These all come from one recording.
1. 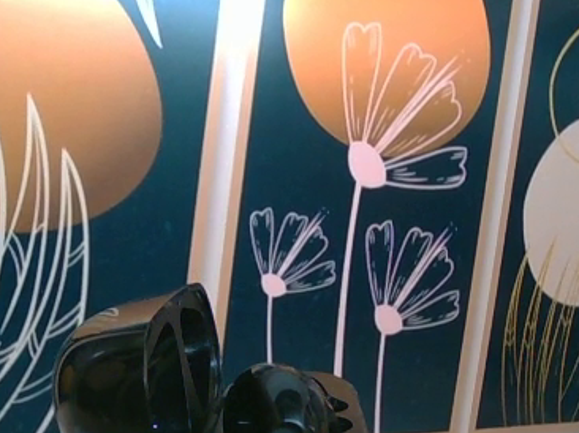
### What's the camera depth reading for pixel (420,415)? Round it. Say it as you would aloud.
Seventy-two centimetres.

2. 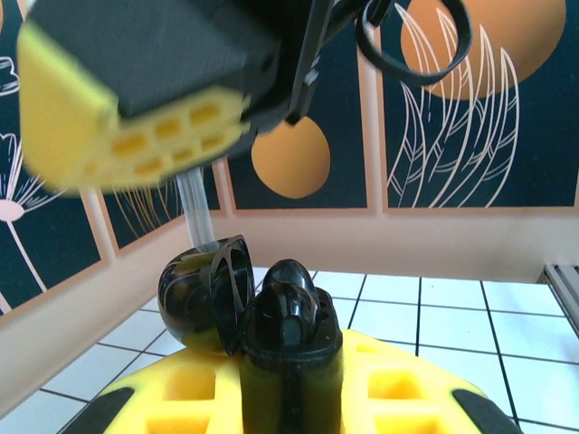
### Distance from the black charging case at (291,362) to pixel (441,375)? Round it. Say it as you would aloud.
Three centimetres.

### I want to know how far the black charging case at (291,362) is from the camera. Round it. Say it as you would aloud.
Six centimetres.

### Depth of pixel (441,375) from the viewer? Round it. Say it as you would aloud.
Seven centimetres.

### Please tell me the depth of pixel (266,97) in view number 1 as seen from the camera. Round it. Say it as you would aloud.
Sixty centimetres.

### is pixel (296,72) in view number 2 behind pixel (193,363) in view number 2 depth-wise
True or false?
True.

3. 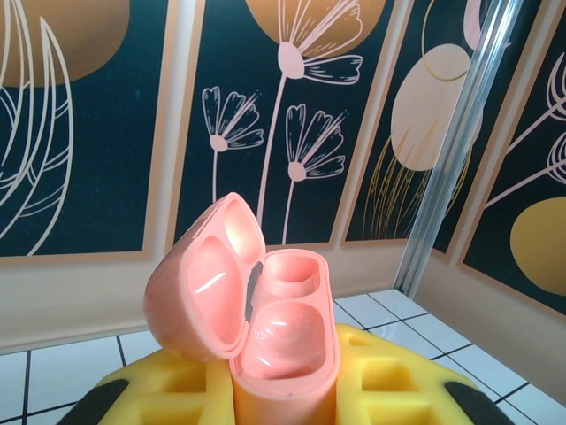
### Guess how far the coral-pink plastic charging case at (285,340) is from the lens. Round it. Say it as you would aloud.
Seven centimetres.

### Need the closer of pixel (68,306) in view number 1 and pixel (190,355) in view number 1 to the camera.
Pixel (190,355) in view number 1.

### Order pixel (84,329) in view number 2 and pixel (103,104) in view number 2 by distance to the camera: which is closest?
Pixel (103,104) in view number 2.

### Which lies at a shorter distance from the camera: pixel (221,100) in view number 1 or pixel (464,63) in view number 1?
Pixel (221,100) in view number 1.

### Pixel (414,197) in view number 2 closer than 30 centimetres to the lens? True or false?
False.

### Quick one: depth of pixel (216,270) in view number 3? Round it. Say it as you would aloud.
Eight centimetres.

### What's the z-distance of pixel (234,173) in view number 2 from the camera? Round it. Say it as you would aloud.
Eighty-two centimetres.

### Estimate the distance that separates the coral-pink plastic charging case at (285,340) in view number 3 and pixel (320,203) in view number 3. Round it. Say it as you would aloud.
Fifty-eight centimetres.

